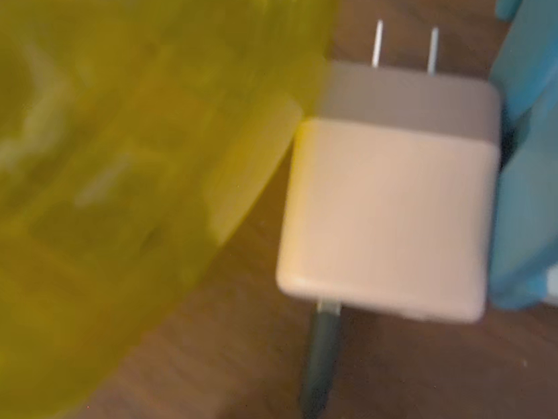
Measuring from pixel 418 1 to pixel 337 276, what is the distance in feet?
0.25

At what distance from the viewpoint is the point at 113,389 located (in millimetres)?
107

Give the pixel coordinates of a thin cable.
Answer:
[314, 367]

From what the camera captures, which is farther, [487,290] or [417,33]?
[417,33]

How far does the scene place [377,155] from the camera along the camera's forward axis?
0.09 m

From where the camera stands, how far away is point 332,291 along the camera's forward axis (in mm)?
87

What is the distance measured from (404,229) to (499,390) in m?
0.04

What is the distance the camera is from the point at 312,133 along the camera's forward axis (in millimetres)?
94

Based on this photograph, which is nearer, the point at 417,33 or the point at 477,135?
the point at 477,135

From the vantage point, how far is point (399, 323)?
0.335 feet

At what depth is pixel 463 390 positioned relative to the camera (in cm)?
9.7

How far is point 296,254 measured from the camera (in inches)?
3.49

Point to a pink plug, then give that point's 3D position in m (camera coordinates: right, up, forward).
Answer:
(388, 199), at (0.022, 0.002, 0.089)

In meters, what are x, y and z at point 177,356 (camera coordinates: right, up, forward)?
(-0.023, -0.032, 0.107)

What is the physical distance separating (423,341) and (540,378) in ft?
0.09

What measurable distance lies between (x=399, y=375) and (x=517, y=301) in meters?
0.03

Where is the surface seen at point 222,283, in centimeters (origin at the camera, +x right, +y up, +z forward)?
(-1.3, -1.7, 11.0)

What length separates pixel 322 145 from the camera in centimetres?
9.3
